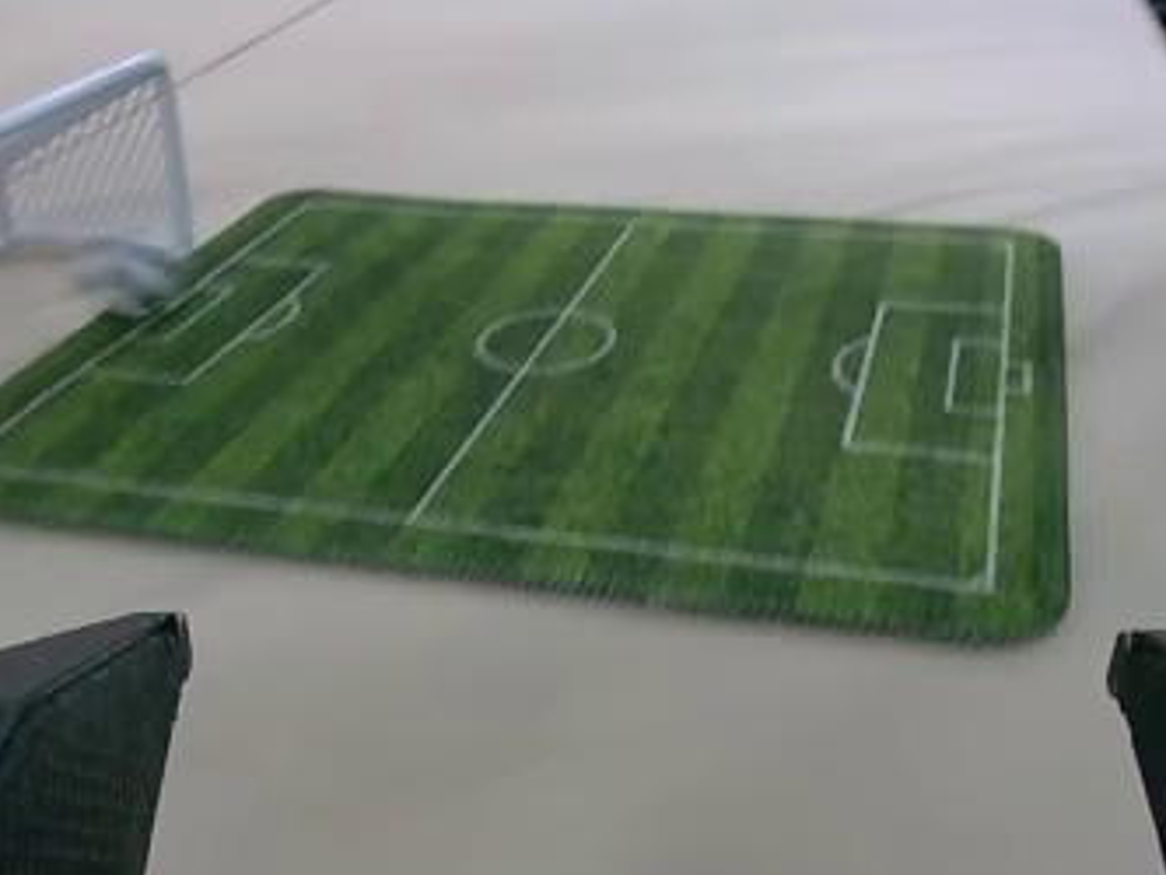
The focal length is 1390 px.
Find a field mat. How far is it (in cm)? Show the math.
Position in the image: (558, 411)
Endpoints: (45, 350), (1067, 443)
Size in the image = √((1067 - 45)² + (443 - 350)²) = 1026 px
True size ≈ 22.9 cm
Depth = focal length × true size / size in the image = 1390 × 22.9 / 1026 = 31.0 cm
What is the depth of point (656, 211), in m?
0.387
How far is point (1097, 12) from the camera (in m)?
0.565
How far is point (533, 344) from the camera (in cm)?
31.7
